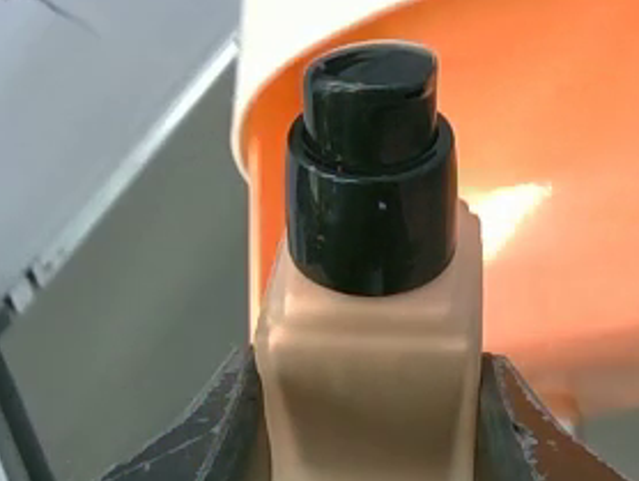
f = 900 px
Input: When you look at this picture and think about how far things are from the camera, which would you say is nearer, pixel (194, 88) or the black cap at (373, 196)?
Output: The black cap at (373, 196).
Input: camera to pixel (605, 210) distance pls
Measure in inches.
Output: Roughly 10.1in.
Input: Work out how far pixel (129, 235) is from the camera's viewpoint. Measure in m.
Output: Roughly 0.652m.
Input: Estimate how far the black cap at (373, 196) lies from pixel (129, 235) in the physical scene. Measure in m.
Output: Roughly 0.556m.
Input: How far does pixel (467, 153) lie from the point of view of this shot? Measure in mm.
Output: Roughly 289mm.
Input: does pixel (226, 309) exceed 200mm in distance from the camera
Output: Yes.
